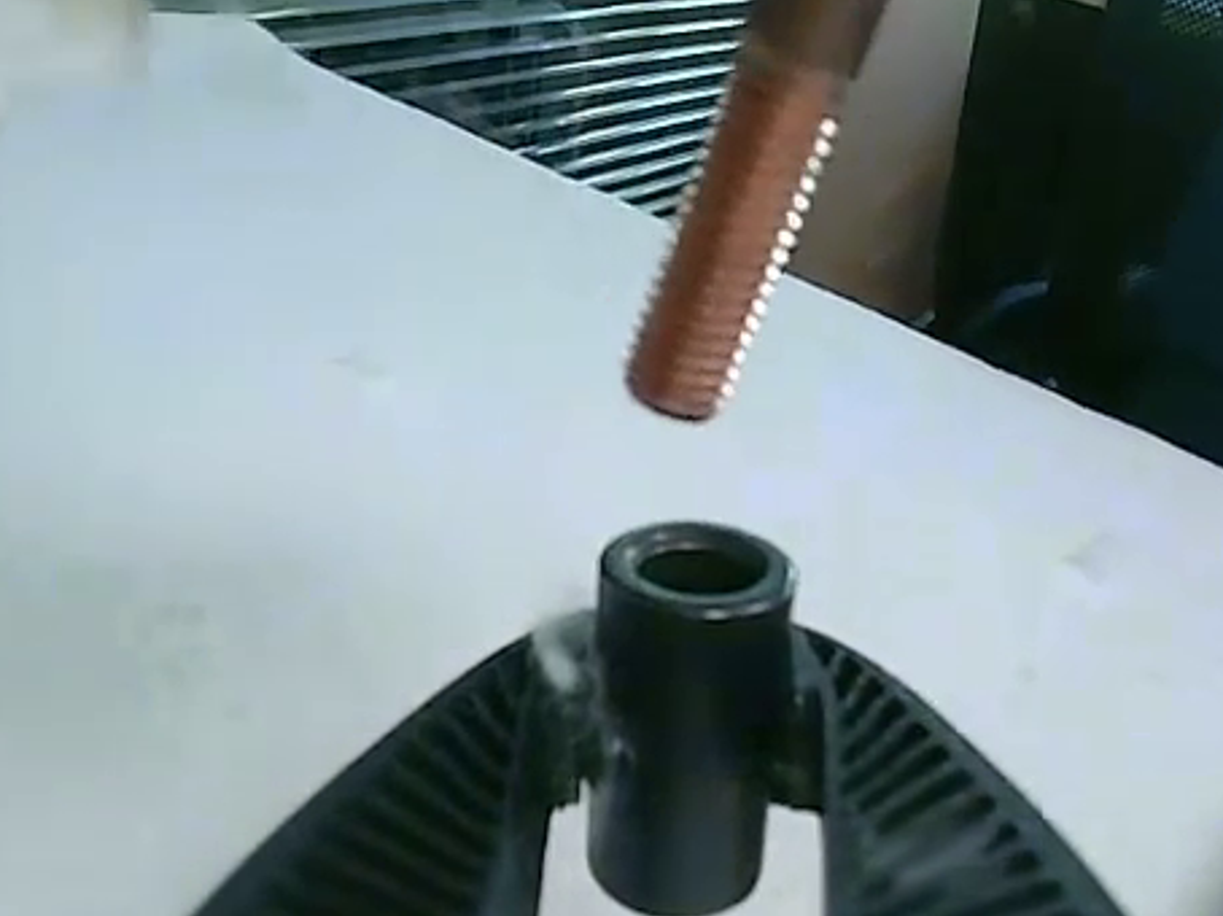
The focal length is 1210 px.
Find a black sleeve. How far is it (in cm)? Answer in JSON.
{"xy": [696, 774], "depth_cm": 12.0}
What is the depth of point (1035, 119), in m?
1.50
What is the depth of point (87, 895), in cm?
23.1
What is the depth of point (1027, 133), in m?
1.51
